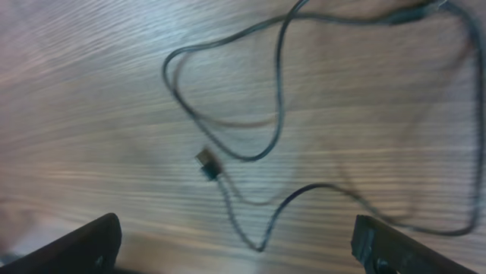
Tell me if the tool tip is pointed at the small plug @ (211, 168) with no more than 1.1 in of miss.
No
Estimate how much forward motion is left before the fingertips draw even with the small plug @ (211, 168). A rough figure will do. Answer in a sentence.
Looking down the gripper's axis, the fingertips are behind the small plug @ (211, 168) by 14 cm.
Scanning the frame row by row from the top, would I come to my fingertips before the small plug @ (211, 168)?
No.
